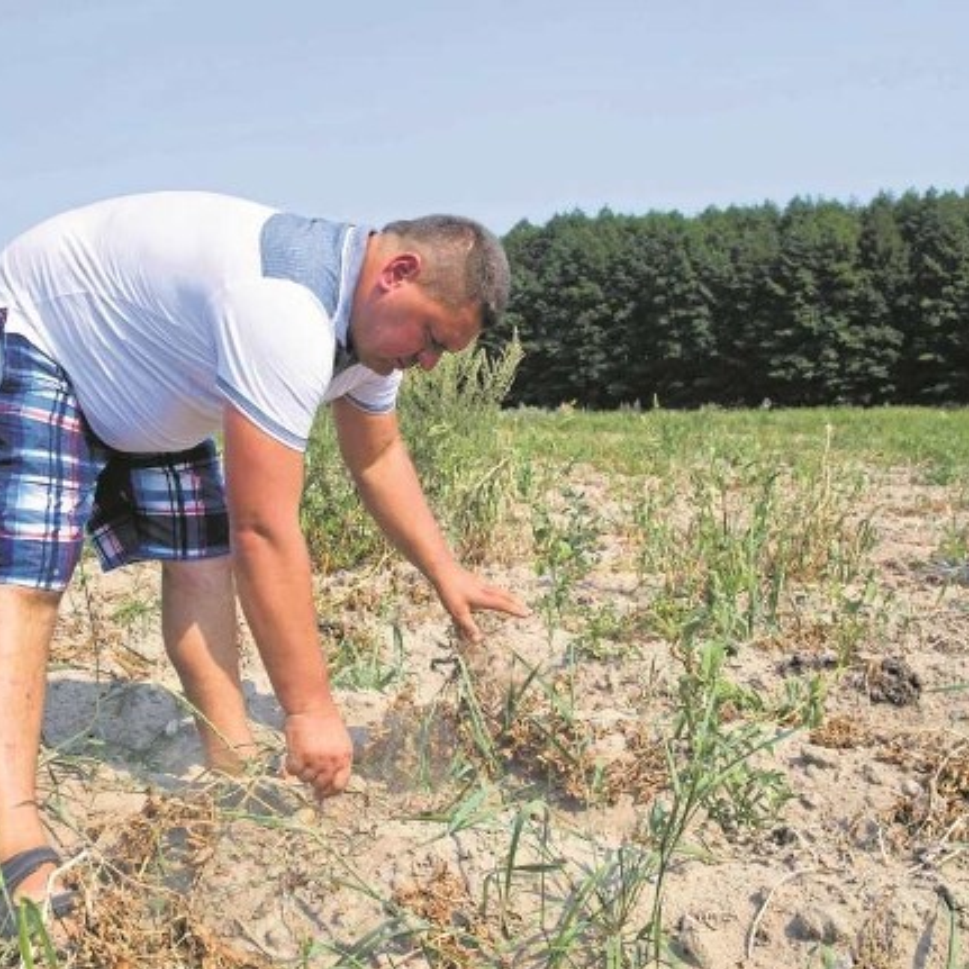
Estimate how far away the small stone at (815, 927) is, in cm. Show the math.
Edge pixels: (786, 927), (845, 933)
Real size: about 9.7 cm
Apparent size = sqrt((845 - 786)^2 + (933 - 927)^2) = 59 px
Focal length: about 1320 px
Depth = focal length * real size / apparent size = 1320 * 9.7 / 59 = 217.0 cm
